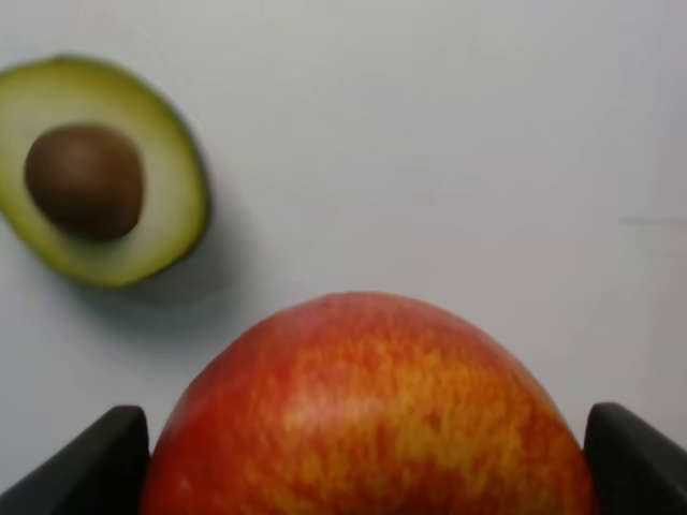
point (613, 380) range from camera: 22.9 centimeters
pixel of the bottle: not found
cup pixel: cup not found
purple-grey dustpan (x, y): purple-grey dustpan not found
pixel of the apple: (371, 408)
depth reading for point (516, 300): 22.7 centimeters
